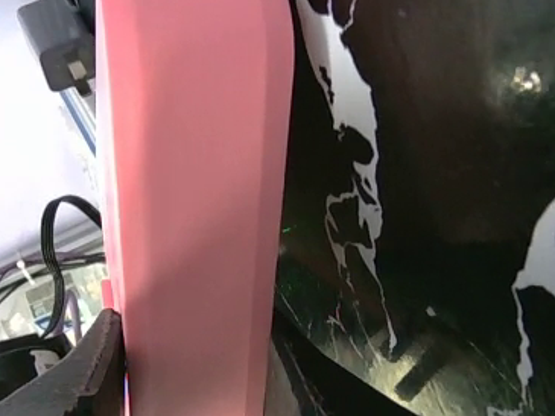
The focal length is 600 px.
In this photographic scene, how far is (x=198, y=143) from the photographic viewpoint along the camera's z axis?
9.7 cm

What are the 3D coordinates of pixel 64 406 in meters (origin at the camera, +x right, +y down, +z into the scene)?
(-0.031, 0.029, 0.081)

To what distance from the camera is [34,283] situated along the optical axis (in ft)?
2.27

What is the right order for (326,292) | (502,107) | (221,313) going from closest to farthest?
(502,107) < (221,313) < (326,292)

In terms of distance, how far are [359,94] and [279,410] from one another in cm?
5.7

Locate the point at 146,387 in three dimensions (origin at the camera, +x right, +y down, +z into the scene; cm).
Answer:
(-2.7, 3.7, 11.9)

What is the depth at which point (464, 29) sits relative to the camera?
73 millimetres

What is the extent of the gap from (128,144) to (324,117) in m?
0.04

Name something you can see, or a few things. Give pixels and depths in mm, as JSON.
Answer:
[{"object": "pink socket", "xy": [192, 144], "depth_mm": 96}]

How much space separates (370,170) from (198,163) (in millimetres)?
30

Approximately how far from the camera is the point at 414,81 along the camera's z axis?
8.5cm

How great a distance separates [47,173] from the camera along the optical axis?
0.61 meters

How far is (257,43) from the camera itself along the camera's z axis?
0.09m

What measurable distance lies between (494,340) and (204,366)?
0.183 ft

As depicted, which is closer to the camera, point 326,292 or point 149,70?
point 149,70

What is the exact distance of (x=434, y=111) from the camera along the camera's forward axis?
84mm

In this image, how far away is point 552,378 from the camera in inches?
3.35

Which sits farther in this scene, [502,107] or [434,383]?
[434,383]
